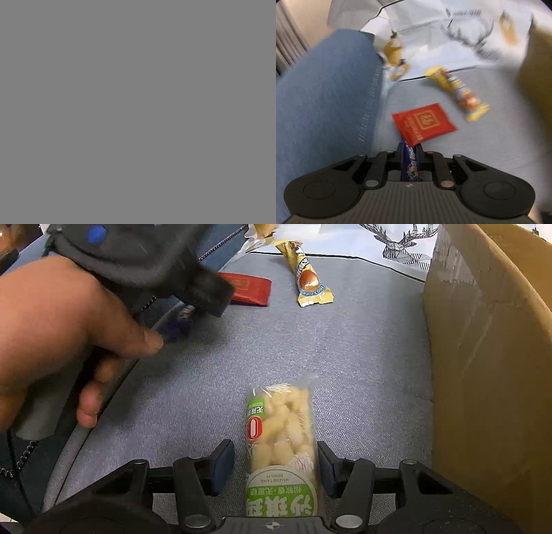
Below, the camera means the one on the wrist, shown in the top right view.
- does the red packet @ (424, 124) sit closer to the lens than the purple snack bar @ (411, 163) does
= no
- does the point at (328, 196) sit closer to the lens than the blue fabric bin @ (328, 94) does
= yes
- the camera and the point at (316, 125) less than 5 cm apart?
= no
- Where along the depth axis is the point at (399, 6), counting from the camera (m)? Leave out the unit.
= 0.258
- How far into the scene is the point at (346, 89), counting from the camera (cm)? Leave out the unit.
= 14.8
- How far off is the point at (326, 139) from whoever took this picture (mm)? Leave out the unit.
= 102
